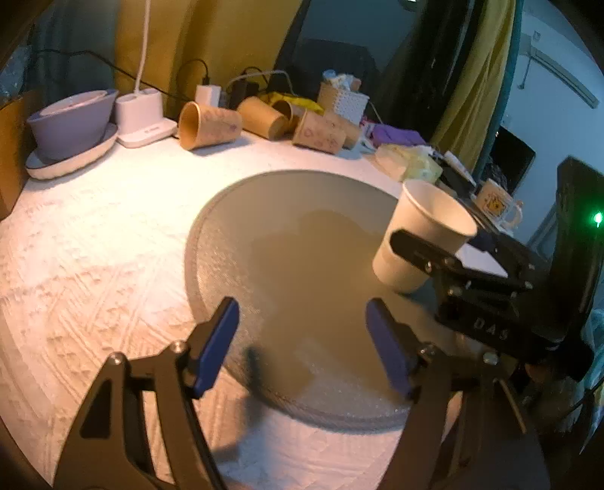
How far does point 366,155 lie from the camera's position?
45.8 centimetres

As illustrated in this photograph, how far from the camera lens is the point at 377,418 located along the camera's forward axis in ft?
0.363

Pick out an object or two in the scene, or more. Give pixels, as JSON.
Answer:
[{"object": "white embossed tablecloth", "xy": [94, 241]}]

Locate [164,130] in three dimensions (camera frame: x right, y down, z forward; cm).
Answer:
(-22.5, -18.7, 29.9)

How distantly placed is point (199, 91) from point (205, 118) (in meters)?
0.131

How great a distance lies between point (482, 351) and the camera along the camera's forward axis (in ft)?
0.489

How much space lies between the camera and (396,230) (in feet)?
0.500

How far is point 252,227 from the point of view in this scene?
20.6 centimetres

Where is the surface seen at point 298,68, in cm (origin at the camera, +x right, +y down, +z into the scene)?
(-0.7, -47.9, 50.1)

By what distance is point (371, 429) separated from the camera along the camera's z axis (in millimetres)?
105

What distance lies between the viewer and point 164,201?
0.203 metres

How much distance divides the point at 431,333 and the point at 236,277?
0.556ft

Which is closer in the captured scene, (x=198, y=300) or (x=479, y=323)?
(x=479, y=323)

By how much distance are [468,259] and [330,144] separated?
29.6 cm

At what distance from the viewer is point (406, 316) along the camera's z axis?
0.176 metres

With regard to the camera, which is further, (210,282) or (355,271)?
(355,271)

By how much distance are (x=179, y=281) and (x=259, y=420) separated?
0.108 meters

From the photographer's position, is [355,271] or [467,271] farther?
[355,271]
